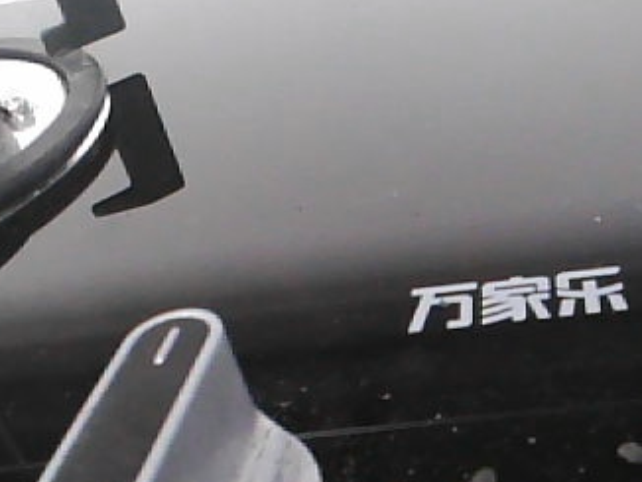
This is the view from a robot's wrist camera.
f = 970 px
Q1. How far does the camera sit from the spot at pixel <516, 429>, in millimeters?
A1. 175 mm or so.

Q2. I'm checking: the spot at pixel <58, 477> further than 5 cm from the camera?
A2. Yes

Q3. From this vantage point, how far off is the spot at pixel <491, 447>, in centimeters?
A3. It's roughly 17.3 cm from the lens.

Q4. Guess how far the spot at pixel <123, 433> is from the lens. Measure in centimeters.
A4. That's 13.6 cm.

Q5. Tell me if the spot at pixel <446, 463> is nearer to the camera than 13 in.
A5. Yes

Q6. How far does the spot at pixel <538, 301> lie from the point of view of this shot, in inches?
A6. Approximately 8.1 in.

